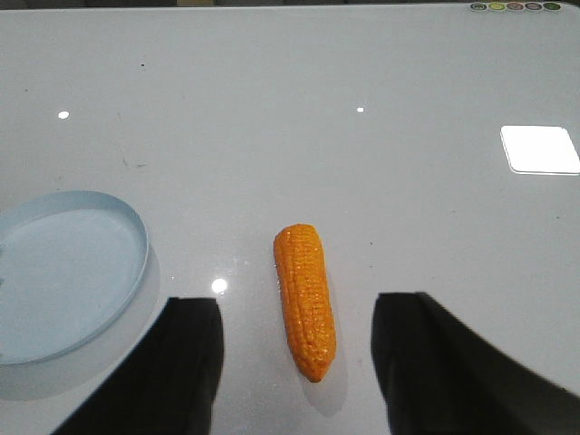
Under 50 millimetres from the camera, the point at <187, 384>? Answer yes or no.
no
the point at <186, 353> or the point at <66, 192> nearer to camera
point at <186, 353>
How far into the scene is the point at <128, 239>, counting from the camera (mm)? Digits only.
449
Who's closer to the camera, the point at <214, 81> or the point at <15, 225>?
point at <15, 225>
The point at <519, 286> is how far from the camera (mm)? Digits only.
393
